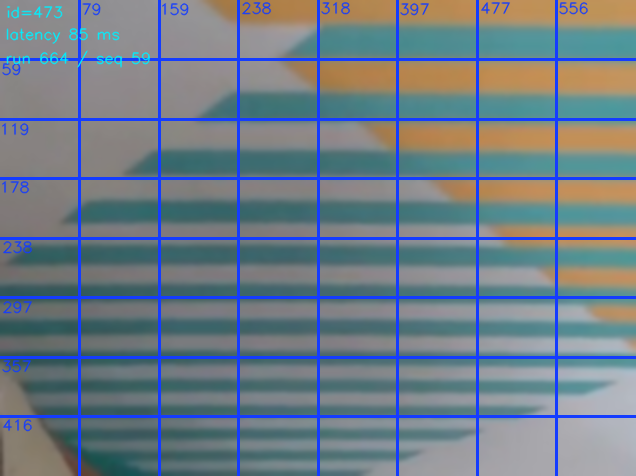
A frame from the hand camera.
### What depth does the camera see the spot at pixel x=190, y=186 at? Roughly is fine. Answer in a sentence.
The depth of the spot at pixel x=190, y=186 is 10 cm.

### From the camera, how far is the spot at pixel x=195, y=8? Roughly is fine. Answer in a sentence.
The spot at pixel x=195, y=8 has a depth from the camera of 8 cm.

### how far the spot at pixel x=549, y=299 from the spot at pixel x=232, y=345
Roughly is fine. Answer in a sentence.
The real-world distance between the spot at pixel x=549, y=299 and the spot at pixel x=232, y=345 is approximately 4 cm.

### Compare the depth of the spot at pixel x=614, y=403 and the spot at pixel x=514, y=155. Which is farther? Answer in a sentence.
Comparing the spot at pixel x=614, y=403 with the spot at pixel x=514, y=155, the object at greater depth is the spot at pixel x=614, y=403.

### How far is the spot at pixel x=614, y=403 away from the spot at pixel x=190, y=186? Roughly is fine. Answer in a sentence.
In the real scene, the spot at pixel x=614, y=403 and the spot at pixel x=190, y=186 are separated by 8 cm, point to point.

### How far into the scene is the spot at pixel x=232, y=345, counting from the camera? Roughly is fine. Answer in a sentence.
The spot at pixel x=232, y=345 lies at roughly 13 cm from the camera.

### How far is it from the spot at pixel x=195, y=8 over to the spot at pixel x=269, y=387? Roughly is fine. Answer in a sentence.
Between the spot at pixel x=195, y=8 and the spot at pixel x=269, y=387, the distance is 7 cm.

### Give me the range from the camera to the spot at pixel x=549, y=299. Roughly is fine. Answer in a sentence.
From the lens, the spot at pixel x=549, y=299 is about 12 cm away.

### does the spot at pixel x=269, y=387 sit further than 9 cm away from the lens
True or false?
true

